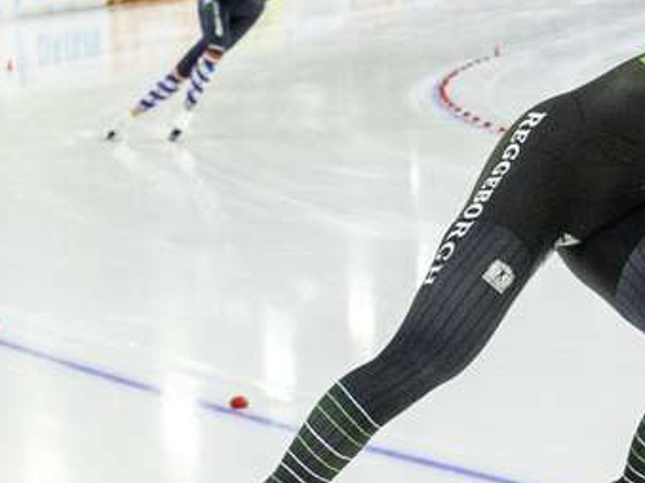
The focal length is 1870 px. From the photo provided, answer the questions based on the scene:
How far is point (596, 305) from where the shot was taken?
629 cm

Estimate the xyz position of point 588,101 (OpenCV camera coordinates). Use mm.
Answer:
(480, -252, 3351)

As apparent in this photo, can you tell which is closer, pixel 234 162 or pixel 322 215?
pixel 322 215

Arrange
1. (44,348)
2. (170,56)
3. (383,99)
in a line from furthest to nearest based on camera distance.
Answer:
(170,56) > (383,99) > (44,348)

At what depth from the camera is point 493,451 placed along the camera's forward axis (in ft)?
15.3

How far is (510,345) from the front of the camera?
18.9 feet

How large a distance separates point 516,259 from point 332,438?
1.48ft

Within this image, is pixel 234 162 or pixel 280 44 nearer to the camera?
pixel 234 162

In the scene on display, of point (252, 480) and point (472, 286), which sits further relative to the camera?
point (252, 480)

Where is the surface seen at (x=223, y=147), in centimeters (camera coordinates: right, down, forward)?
(-54, -52, 1041)

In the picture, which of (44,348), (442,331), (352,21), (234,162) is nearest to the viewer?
(442,331)

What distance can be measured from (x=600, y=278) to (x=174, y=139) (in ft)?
23.9

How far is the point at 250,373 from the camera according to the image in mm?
5527

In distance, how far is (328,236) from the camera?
765cm

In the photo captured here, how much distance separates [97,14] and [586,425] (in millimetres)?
16065

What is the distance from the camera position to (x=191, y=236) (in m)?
7.75

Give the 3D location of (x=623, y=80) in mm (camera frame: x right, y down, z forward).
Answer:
(540, -289, 3340)

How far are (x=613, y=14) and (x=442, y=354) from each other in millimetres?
16649

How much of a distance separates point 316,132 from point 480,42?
5.84 metres

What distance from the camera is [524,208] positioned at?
3322 millimetres

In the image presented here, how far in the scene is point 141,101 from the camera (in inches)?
423

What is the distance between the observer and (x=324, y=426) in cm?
332

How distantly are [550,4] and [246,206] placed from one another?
13013 mm
